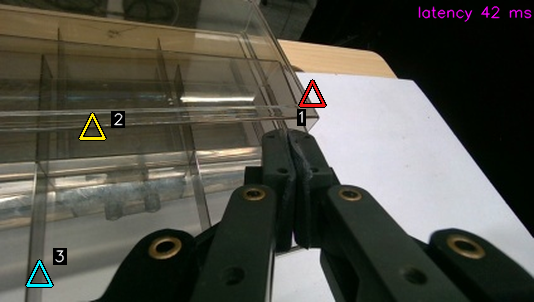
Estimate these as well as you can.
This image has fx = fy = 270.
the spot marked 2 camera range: 12.1 cm
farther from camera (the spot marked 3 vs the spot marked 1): the spot marked 1
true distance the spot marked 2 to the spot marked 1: 29.2 cm
